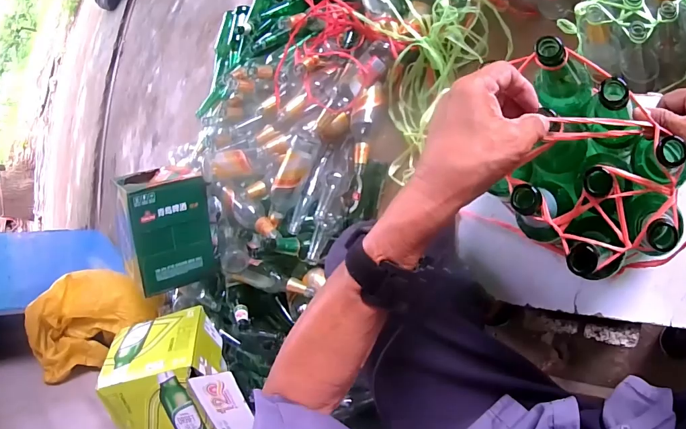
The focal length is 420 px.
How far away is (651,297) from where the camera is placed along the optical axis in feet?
1.46

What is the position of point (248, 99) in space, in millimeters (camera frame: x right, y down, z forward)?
(-271, -315, 1099)

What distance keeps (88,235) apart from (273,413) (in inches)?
101.60

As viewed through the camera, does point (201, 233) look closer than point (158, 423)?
No

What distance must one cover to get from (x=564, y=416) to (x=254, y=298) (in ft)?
2.71

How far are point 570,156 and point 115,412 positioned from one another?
1026mm

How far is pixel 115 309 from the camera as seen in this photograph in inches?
49.47

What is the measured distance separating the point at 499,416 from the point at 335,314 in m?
0.25

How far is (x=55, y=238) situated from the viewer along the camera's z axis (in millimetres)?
2459

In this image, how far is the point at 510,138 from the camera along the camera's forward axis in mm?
258

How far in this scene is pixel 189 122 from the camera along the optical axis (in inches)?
61.51

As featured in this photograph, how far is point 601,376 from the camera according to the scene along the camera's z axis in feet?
2.12

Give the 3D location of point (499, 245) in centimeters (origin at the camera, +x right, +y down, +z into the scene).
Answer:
(23.3, 4.5, 58.8)

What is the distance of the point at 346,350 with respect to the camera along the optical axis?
0.999ft

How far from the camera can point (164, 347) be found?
0.89 m

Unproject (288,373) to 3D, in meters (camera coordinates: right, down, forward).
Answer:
(-0.048, 0.125, 0.317)

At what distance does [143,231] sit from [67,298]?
0.58 m

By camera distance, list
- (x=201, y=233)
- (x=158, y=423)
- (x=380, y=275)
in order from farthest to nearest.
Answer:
1. (x=201, y=233)
2. (x=158, y=423)
3. (x=380, y=275)

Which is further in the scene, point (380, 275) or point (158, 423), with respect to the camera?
point (158, 423)

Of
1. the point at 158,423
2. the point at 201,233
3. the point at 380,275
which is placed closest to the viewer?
the point at 380,275

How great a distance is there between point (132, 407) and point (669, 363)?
3.778ft

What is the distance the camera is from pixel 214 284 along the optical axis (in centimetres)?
126.7
